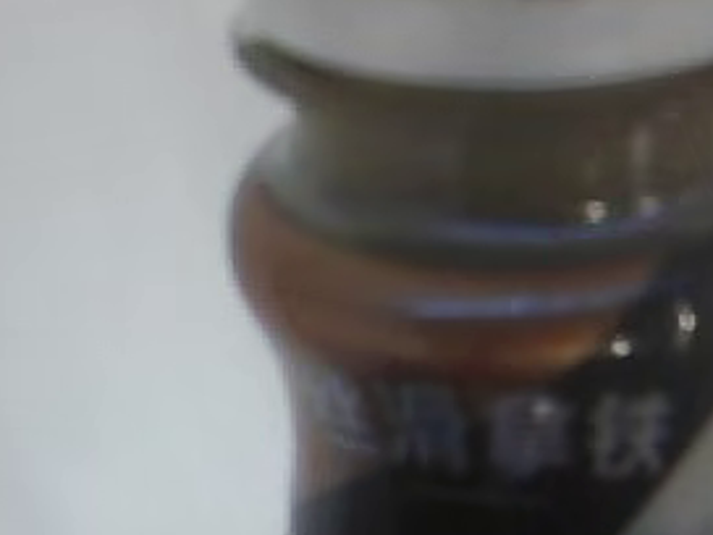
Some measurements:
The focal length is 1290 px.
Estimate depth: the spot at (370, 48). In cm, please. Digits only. 19.9
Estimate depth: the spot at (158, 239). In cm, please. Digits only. 20.8
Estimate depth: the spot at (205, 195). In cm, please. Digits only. 20.6
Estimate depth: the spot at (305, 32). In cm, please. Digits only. 20.0
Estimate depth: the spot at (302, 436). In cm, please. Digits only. 21.3
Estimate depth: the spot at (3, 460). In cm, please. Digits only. 21.8
